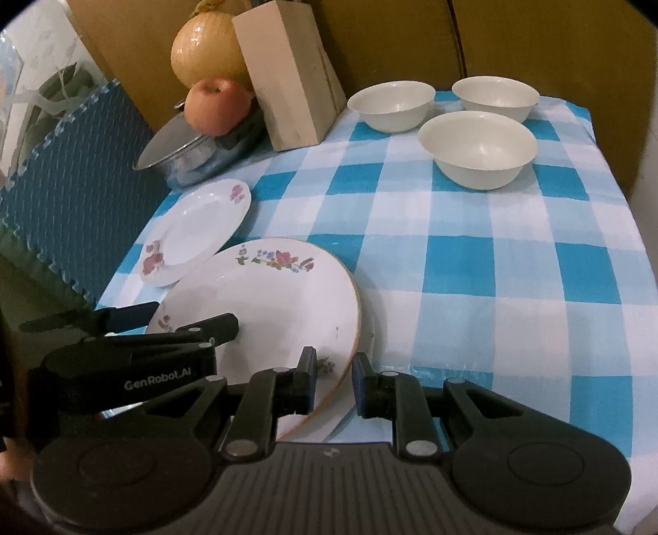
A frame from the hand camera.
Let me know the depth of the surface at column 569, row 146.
about 25.0 centimeters
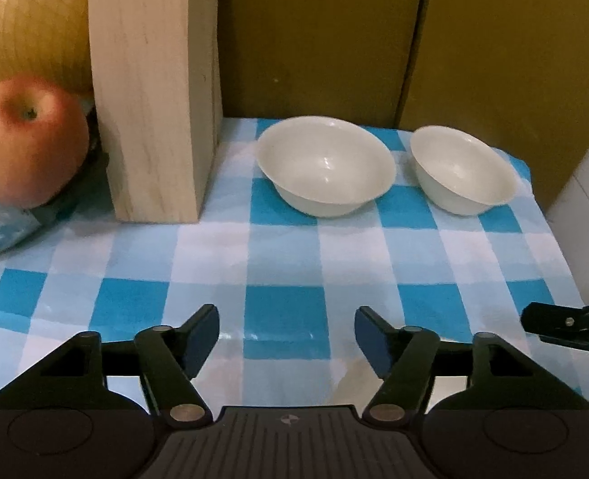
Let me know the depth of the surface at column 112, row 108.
about 19.5 centimeters
